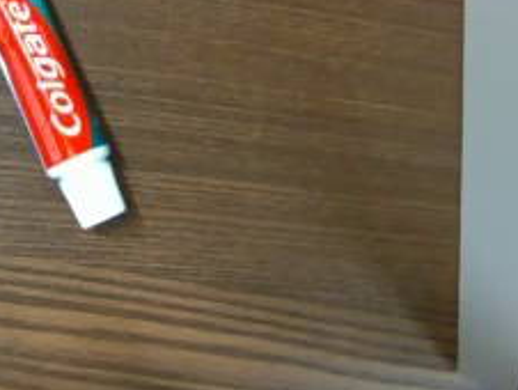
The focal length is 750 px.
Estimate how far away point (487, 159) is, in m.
0.265
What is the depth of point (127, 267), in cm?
25.6
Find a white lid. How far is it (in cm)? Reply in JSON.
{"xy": [85, 182], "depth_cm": 23.7}
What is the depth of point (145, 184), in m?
0.259
